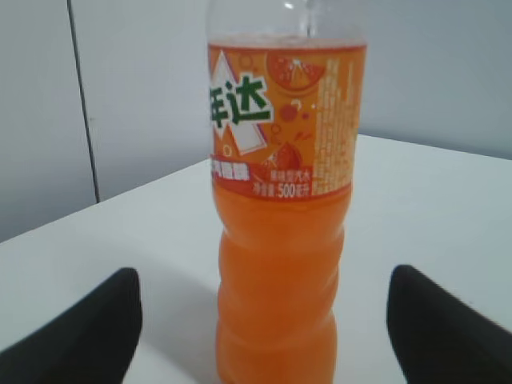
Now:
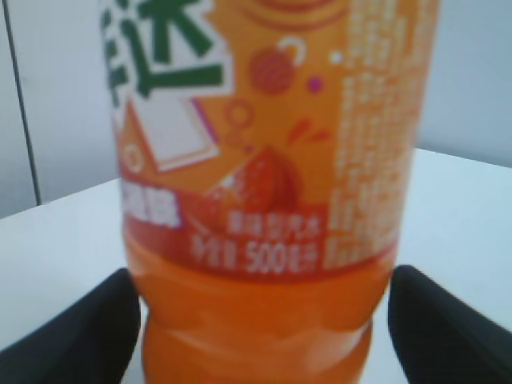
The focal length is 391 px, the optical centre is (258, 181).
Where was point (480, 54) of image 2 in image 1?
[452, 64]
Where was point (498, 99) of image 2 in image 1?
[468, 103]
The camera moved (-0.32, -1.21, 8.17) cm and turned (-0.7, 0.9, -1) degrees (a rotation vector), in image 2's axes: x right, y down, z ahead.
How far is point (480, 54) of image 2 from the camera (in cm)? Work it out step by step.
In image 1: (452, 64)
Lens distortion: small
Corrected for the turn = (452, 64) rotated by (0.7, -0.9, 1) degrees = (447, 63)
Disparity in x = 447 - 480 = -33 px
Pixels from centre = 447 - 258 = 189 px
Depth = (focal length * move right - pixels from centre * move ahead) / disparity = (391 * (-0.32) - 189 * 8.17) / (-33) = (-125.12 - 1544.13) / (-33) = -1669.25 / (-33) = 50.6 cm
